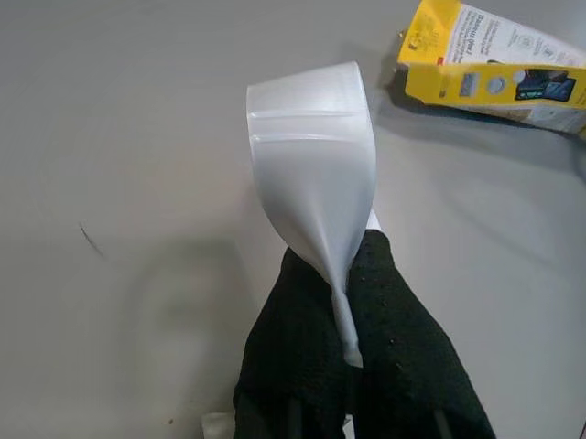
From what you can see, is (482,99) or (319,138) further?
(482,99)

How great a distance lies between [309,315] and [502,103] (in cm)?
29.7

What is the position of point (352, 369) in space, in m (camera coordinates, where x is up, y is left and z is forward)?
(-0.025, -0.009, 0.062)

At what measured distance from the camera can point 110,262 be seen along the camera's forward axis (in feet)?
0.736

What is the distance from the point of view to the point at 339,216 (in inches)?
2.89

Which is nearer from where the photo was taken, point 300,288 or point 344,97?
point 300,288

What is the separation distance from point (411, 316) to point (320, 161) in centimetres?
3.5

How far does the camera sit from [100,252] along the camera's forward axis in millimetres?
228

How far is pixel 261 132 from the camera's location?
0.267 feet

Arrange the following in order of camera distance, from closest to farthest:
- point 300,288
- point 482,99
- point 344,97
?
point 300,288 → point 344,97 → point 482,99

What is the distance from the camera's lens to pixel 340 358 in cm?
6.1

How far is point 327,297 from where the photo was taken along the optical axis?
0.221 feet

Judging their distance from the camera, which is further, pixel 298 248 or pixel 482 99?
pixel 482 99

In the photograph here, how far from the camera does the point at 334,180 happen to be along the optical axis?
0.076 m

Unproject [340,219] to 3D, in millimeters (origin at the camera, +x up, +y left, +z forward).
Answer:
(0, -8, 73)

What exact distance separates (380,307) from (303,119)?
0.145ft

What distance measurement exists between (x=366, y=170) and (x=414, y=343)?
0.120ft

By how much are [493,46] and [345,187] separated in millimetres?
320

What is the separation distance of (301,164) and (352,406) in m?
0.046

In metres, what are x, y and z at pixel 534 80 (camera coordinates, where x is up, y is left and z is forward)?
(0.107, -0.180, 0.281)

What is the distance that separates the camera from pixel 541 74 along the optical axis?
0.279 meters

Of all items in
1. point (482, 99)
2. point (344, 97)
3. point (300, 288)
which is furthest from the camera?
point (482, 99)

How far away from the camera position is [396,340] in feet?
0.199
